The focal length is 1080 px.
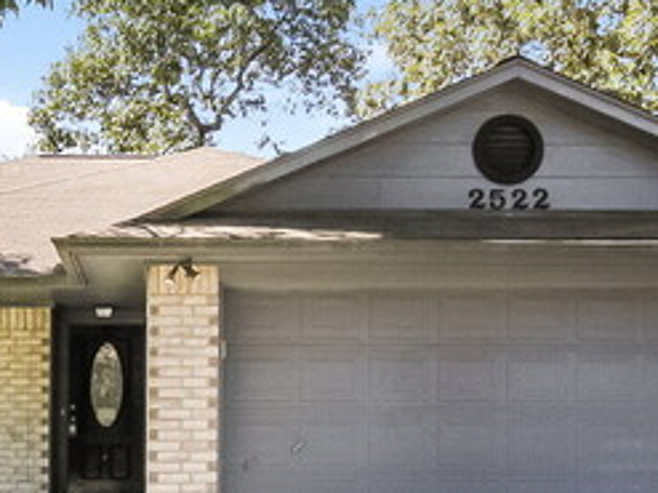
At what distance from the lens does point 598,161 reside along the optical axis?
10617 millimetres

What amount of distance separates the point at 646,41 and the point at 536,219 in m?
11.5

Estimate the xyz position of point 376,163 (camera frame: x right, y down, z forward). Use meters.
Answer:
(0.43, -0.77, 10.41)

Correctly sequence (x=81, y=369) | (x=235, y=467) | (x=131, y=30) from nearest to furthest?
1. (x=235, y=467)
2. (x=81, y=369)
3. (x=131, y=30)

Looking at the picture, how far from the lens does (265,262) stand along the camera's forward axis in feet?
31.7

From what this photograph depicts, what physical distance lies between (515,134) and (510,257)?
4.93ft

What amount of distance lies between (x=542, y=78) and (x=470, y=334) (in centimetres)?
244

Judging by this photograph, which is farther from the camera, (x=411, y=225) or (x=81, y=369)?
(x=81, y=369)

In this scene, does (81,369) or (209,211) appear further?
(81,369)

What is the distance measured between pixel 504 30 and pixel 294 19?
9.56 m

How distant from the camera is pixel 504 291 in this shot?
10211 mm

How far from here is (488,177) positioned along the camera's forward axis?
34.5 feet

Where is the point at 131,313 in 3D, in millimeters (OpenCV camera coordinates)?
(-2278, 768, 12298)

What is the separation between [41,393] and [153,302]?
2761 millimetres

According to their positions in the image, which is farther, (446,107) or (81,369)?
(81,369)

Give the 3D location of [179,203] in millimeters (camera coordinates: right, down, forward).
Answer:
(-1360, -383, 9768)

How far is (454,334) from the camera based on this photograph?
1014 cm

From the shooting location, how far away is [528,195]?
10484 millimetres

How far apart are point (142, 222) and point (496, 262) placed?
10.4 ft

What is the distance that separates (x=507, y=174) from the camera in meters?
10.6

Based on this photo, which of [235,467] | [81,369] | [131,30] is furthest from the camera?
[131,30]

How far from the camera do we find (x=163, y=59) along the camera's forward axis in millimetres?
29861

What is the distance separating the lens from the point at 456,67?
23.7 meters
